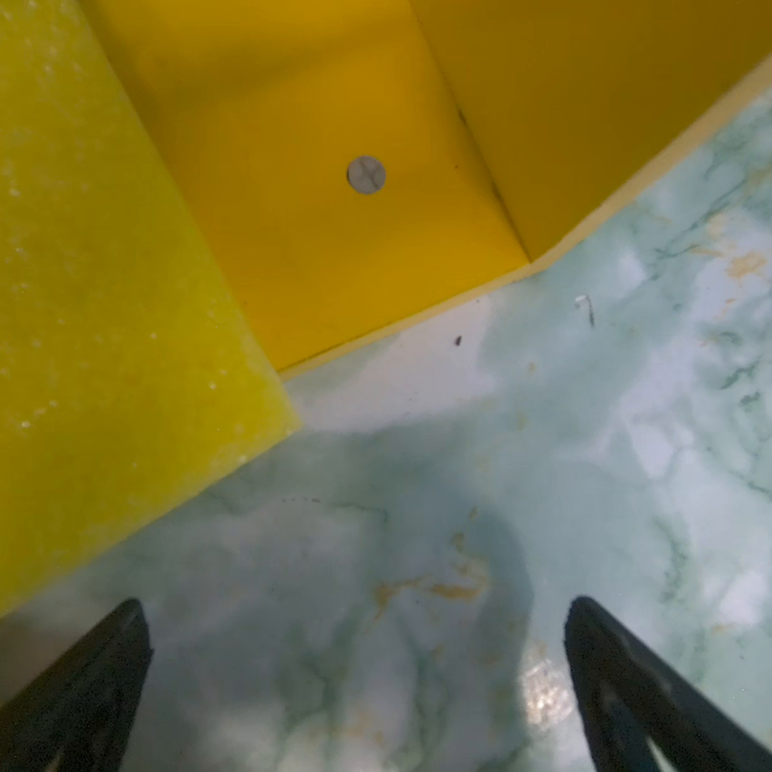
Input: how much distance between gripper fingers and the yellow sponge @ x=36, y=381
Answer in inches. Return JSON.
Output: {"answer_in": 3.0}
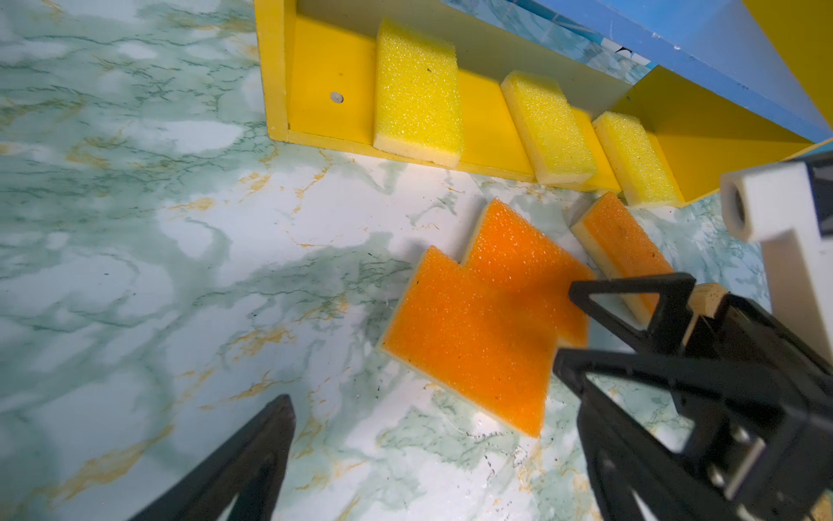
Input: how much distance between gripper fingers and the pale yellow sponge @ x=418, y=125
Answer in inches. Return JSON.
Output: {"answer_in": 7.2}
